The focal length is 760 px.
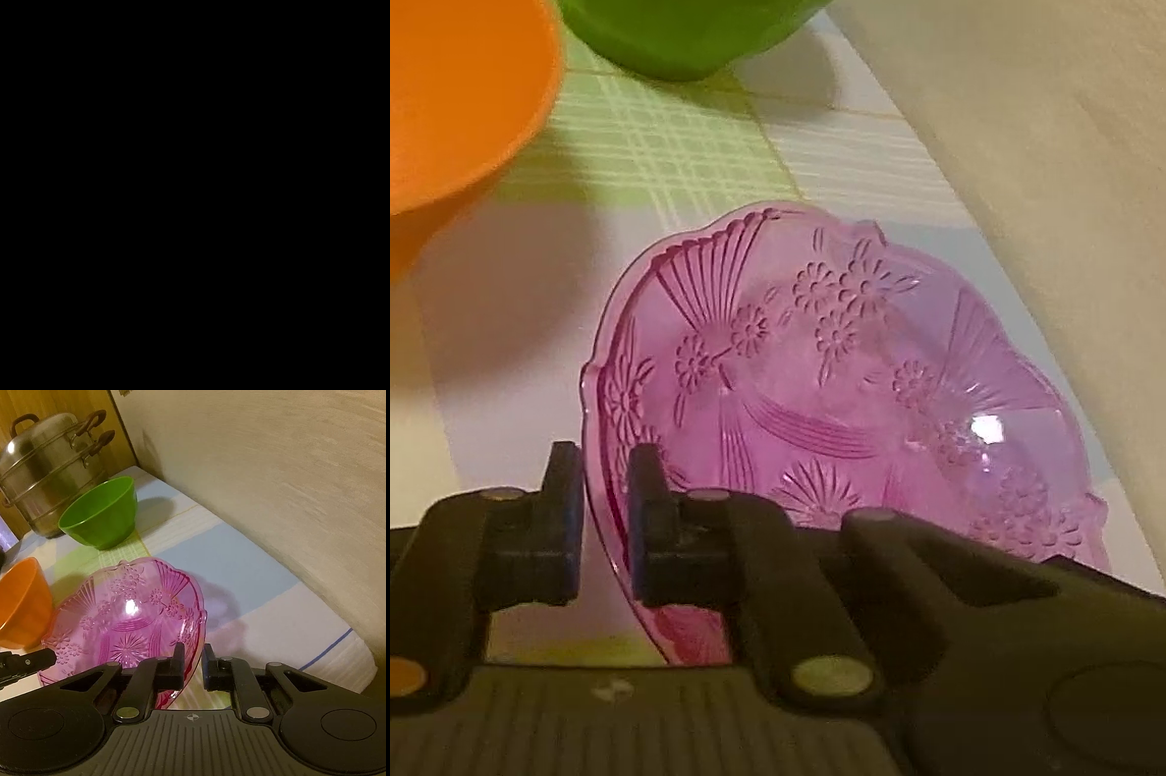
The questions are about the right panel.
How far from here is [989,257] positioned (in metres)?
0.38

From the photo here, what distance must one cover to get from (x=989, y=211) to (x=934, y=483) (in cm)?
20.0

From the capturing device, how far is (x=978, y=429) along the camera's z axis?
0.25 metres

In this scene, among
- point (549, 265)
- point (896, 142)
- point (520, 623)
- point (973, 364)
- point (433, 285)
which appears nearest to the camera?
point (520, 623)

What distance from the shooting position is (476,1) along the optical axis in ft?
0.60

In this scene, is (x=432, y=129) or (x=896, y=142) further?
(x=896, y=142)

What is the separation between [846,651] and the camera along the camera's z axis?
7.1 cm

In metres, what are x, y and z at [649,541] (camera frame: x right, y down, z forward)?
(-0.016, 0.021, 0.099)

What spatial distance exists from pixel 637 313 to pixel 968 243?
0.23 metres

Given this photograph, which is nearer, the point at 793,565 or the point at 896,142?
the point at 793,565

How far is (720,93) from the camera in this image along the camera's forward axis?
0.33 meters

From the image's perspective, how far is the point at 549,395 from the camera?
0.21 m

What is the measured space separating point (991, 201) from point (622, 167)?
210mm

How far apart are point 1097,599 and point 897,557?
0.085 feet

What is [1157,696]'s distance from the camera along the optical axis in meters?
0.06

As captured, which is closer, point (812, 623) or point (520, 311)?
point (812, 623)

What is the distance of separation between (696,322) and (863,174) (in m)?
0.18

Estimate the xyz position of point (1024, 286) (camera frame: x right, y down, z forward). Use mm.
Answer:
(130, -48, 382)

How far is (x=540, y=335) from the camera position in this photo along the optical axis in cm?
22.0

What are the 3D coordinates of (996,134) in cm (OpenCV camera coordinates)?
(12.1, -12.9, 37.9)

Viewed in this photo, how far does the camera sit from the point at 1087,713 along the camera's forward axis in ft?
0.20

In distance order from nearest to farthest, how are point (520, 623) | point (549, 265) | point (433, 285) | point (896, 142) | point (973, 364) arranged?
point (520, 623), point (433, 285), point (549, 265), point (973, 364), point (896, 142)

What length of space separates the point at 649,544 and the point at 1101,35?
340 millimetres
